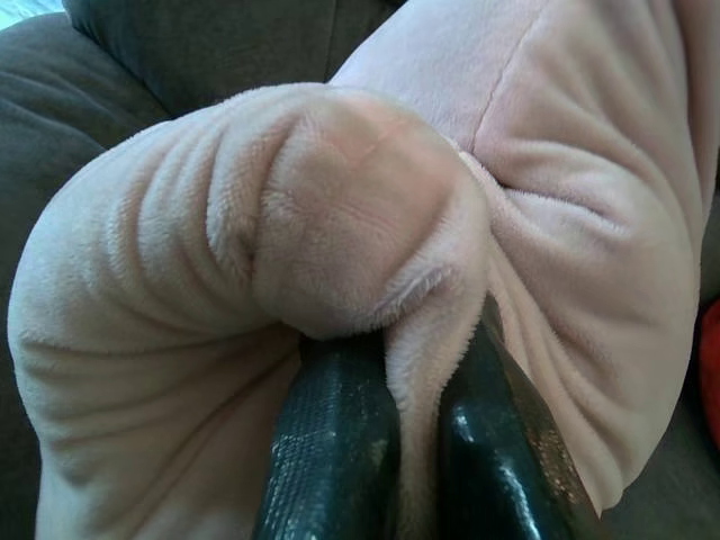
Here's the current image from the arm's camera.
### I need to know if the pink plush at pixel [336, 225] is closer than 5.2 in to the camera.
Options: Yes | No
Yes

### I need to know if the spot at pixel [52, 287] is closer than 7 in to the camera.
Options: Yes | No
Yes

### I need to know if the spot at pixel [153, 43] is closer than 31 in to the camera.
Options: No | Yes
Yes

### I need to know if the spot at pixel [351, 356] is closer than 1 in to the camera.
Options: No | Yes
No

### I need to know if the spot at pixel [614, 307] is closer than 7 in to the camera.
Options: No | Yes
Yes

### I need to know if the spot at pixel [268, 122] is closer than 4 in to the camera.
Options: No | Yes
Yes

